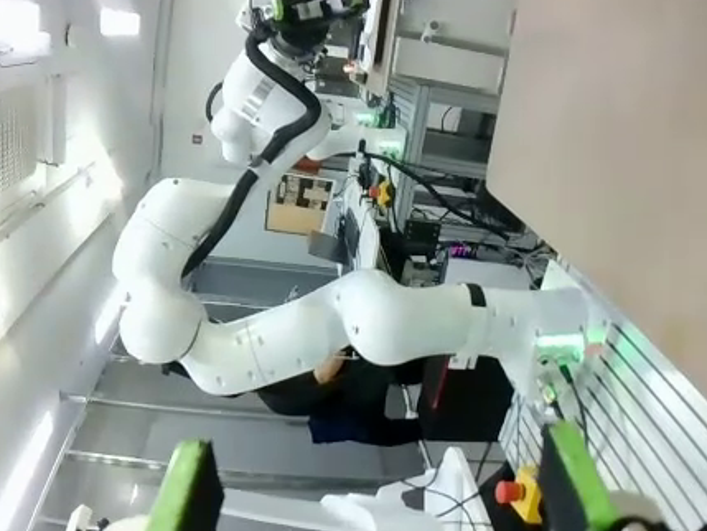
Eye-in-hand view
Question: pixel [538, 173] or pixel [111, 381] nearer to camera
Reply in plain English.
Answer: Of pixel [538, 173] and pixel [111, 381], nearest the camera position is pixel [538, 173].

Question: pixel [503, 297] or pixel [432, 116] nearer to camera
Reply in plain English.
Answer: Of pixel [503, 297] and pixel [432, 116], nearest the camera position is pixel [503, 297].

Question: pixel [2, 381] or pixel [524, 216] nearer to camera
Reply in plain English.
Answer: Of pixel [2, 381] and pixel [524, 216], nearest the camera position is pixel [524, 216].

Question: Estimate the true distance between pixel [524, 216] and pixel [538, 173]. [cm] Reply in plain English.
Answer: From pixel [524, 216] to pixel [538, 173] it is 7 cm.

Question: Give me the depth of pixel [165, 10]. [cm] Reply in plain English.
Answer: Relative to the camera, pixel [165, 10] sits at a depth of 471 cm.

